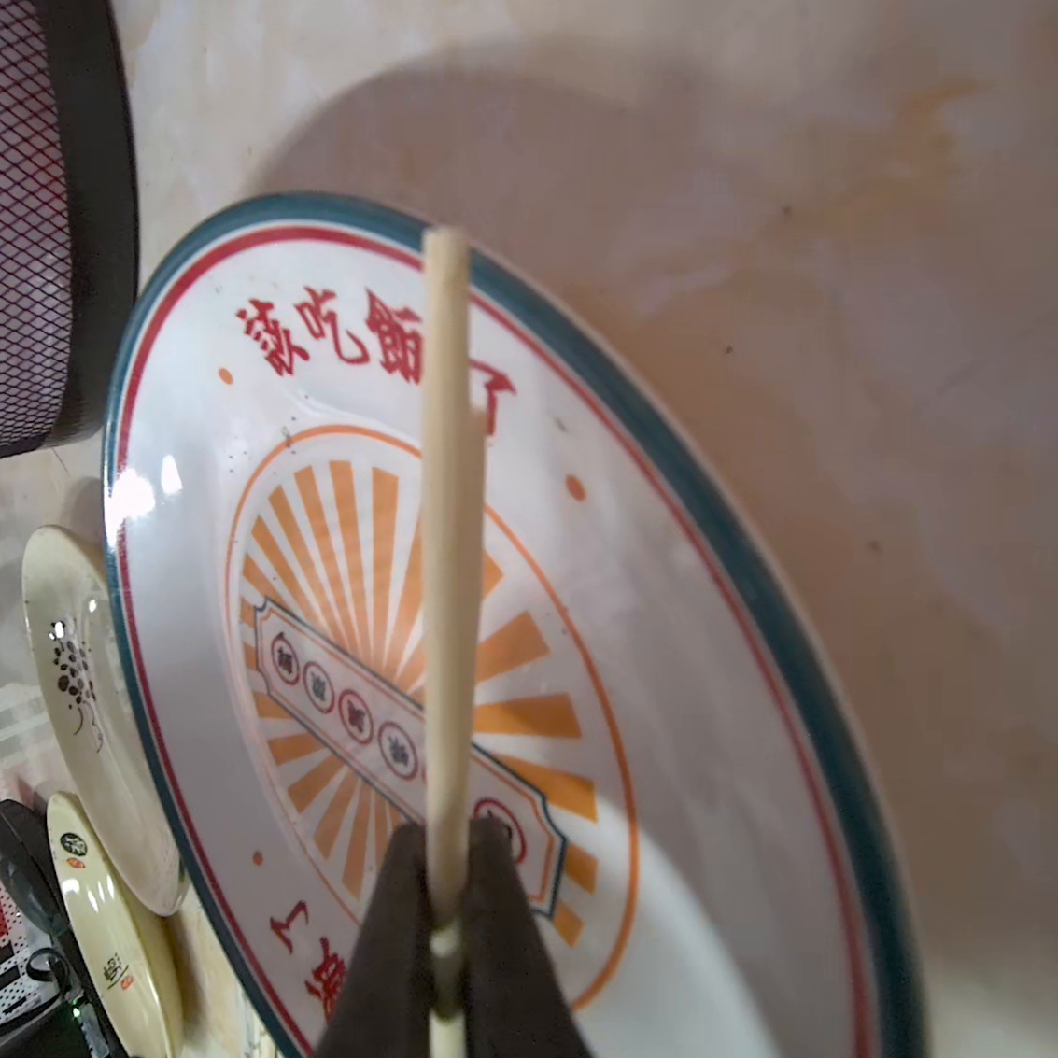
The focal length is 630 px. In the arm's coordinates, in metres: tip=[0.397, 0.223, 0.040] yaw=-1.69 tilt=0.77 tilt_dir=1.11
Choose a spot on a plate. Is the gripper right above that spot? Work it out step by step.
Plate: pixel (108, 791)
Spot straight below the gripper: (539, 797)
Gap right in the image: about -0.243 m
Gap up in the image: about -0.116 m
Image right, in the arm's axes = (cos(yaw), sin(yaw)) = (cos(-1.69), sin(-1.69)) = (-0.119, -0.993)
Image up, in the arm's axes = (-sin(yaw), cos(yaw)) = (0.993, -0.119)
Move = gap right * image right + gap up * image up = -0.243 * (-0.119, -0.993) + (-0.116) * (0.993, -0.119) = (-0.086, 0.255) m
New position = tip + move = (0.397, 0.223) + (-0.086, 0.255) = (0.311, 0.478) m
Distance to move = sqrt((-0.086)^2 + 0.255^2) = 0.269 m
Lined up (within 0.02 m)? 0.269 >= 0.02, so no
